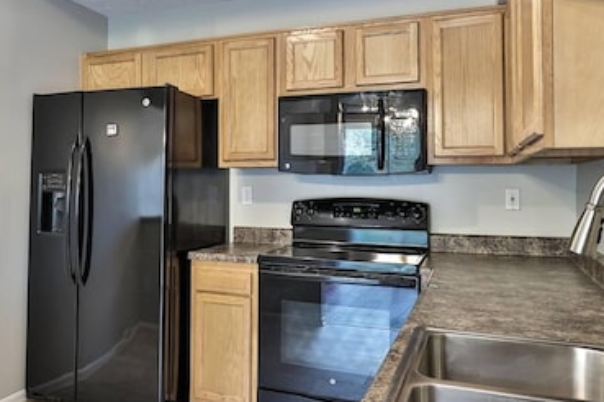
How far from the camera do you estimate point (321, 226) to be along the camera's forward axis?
313 centimetres

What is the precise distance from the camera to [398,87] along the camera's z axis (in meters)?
2.84

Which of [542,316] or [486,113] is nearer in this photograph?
[542,316]

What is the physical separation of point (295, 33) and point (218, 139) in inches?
29.6

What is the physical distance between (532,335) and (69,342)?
7.79ft

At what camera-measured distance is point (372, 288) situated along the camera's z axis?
8.39ft

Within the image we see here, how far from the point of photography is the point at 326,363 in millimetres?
2657

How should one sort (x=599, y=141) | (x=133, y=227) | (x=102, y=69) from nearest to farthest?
(x=599, y=141) → (x=133, y=227) → (x=102, y=69)

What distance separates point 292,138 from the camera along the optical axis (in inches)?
116

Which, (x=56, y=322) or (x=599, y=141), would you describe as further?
(x=56, y=322)

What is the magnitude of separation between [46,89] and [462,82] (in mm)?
2352

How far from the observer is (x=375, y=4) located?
3.13 meters

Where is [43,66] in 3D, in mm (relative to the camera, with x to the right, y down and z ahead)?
(-1572, -823, 2984)

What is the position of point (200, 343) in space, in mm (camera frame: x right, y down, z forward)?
(-564, 785, 2876)

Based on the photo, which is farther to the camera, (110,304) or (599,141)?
(110,304)

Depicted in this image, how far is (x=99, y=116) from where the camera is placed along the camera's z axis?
9.07 ft

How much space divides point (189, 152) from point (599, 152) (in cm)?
191

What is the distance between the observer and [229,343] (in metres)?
2.83

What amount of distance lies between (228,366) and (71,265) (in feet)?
3.36

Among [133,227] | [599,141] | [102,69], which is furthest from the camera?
[102,69]

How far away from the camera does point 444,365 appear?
52.7 inches

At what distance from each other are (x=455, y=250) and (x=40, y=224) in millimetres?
2341

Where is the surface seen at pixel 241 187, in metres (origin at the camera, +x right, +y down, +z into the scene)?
(-0.40, -0.09, 3.39)
